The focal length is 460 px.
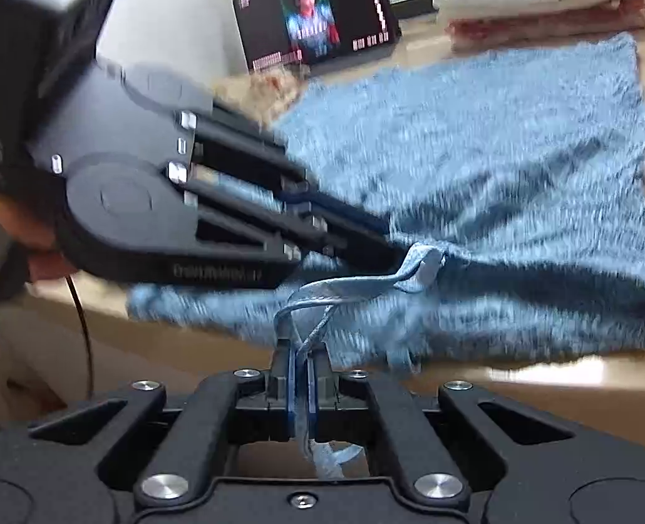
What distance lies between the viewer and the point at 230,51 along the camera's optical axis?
33.72 inches

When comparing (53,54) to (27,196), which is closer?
(53,54)

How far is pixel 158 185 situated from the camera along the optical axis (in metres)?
0.15

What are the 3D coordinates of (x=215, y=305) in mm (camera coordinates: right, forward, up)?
(-57, 244, -24)

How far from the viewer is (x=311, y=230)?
174 mm

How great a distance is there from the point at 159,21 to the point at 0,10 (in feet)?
2.46

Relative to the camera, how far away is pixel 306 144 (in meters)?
0.42

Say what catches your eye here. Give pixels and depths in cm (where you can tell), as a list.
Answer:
- tablet (318,18): 75.9 cm
- garment (496,181): 23.2 cm
- strap (359,284)

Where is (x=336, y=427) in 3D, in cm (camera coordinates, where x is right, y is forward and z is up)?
(0.3, 9.2, -3.4)

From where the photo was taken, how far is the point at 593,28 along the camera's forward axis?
438 mm

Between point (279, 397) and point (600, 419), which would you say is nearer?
point (279, 397)

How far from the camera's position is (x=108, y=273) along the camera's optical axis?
0.13 meters

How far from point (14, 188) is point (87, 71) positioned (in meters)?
0.07

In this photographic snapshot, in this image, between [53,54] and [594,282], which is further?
[594,282]

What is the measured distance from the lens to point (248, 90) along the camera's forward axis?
25.08 inches

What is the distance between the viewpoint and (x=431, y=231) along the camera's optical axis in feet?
0.76

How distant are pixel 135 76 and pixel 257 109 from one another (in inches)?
16.36

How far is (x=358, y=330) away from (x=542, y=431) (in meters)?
0.11
